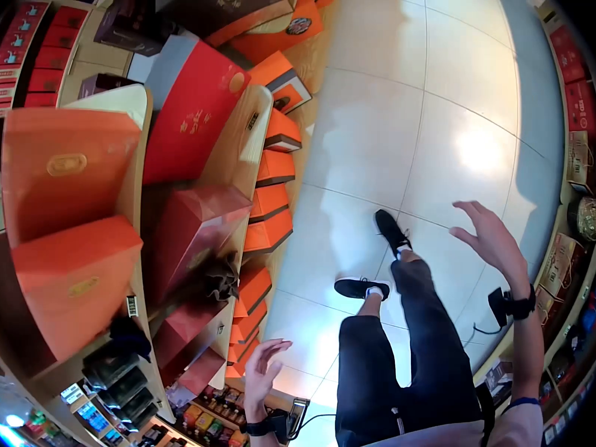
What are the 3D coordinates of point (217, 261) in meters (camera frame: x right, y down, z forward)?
(-0.246, 0.118, 0.663)

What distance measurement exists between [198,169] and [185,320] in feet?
1.527

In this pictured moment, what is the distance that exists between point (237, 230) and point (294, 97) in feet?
1.805

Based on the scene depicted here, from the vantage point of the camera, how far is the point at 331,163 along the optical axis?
0.992 m

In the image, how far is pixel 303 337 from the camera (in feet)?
4.067

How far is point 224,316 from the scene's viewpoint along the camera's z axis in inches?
30.71

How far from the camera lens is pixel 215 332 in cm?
80.7

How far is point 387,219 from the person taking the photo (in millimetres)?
945

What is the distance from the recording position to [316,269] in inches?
44.35

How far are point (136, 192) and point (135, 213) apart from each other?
0.117ft

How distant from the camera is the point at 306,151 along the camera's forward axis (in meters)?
0.955

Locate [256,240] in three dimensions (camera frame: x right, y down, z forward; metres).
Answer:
(-0.137, 0.057, 0.745)

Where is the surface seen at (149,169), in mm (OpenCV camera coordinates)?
(-380, -142, 488)

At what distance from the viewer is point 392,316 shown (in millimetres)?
1047

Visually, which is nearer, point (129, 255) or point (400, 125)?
point (129, 255)

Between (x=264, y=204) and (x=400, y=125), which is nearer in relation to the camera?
(x=264, y=204)

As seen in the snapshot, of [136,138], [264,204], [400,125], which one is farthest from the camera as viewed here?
[400,125]

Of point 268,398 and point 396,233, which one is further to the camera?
point 268,398

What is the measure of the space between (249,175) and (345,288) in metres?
0.729

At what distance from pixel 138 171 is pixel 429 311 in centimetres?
62.8

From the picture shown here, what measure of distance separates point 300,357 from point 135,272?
4.115ft

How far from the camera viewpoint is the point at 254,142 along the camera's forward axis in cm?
60.6

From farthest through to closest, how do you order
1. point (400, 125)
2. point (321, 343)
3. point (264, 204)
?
point (321, 343), point (400, 125), point (264, 204)
